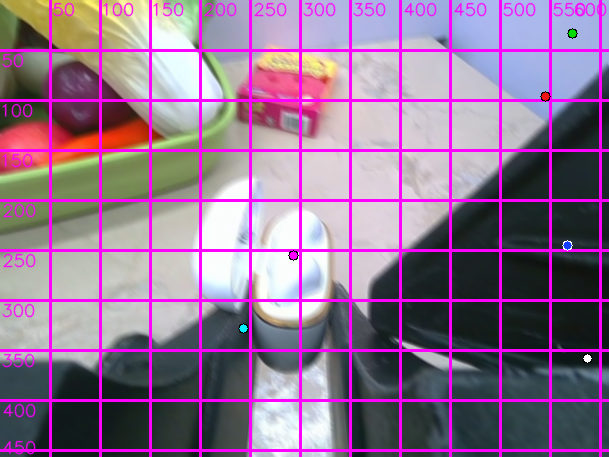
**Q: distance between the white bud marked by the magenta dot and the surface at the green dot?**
about 68.7 centimeters

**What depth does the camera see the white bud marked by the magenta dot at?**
about 11.4 centimeters

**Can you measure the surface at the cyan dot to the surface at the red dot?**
about 72.2 centimeters

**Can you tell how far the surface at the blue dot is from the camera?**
about 6.1 centimeters

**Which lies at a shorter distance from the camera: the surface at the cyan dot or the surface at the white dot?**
the surface at the white dot

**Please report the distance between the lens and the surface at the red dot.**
about 63.8 centimeters

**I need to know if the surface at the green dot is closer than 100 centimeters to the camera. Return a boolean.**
true

